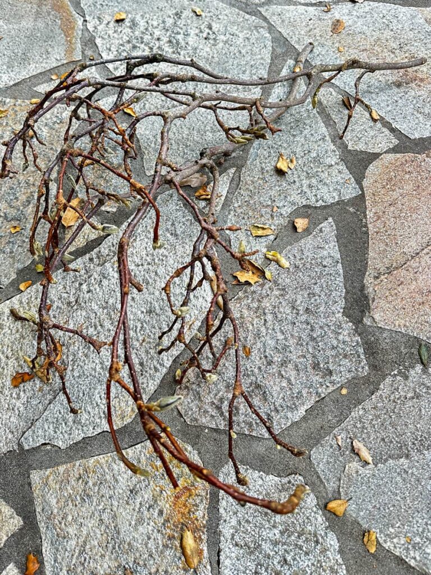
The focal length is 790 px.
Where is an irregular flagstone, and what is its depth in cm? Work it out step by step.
Position in the image: (284, 343)
Edge pixels: (225, 428), (334, 226)
Span in the image = √((334 − 225)² + (428 − 226)²) = 230 px
Real span ≈ 30.8 cm
Depth = focal length × real span / span in the image = 790 × 30.8 / 230 = 105.8 cm
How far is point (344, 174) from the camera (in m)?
1.20
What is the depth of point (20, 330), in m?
1.15
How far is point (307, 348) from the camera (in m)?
1.06
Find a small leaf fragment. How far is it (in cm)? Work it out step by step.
Position in the image: (189, 548)
Edge pixels: (186, 529), (193, 569)
Span in the image = √((193 − 186)² + (569 − 529)²) = 41 px
Real span ≈ 5.0 cm
Depth = focal length × real span / span in the image = 790 × 5.0 / 41 = 96.3 cm
